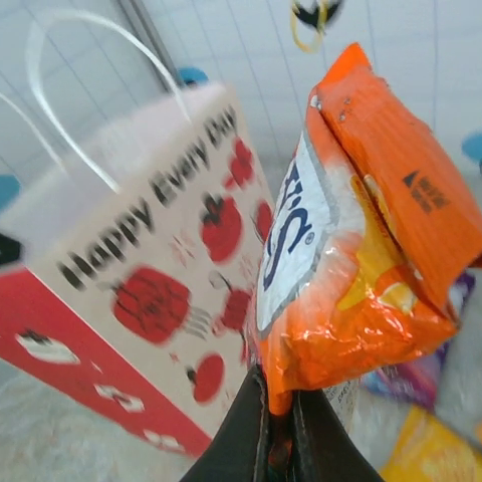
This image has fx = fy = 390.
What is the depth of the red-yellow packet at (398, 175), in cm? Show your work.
True span ≈ 1.6 cm
Endpoints: (371, 192), (443, 150)
Span in the image = √((443 - 371)² + (192 - 150)²) = 83 px
Depth = focal length · true span / span in the image = 390 · 1.6 / 83 = 7.5 cm
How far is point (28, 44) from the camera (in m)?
0.575
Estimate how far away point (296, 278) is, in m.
0.079
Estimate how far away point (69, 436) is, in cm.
47.2
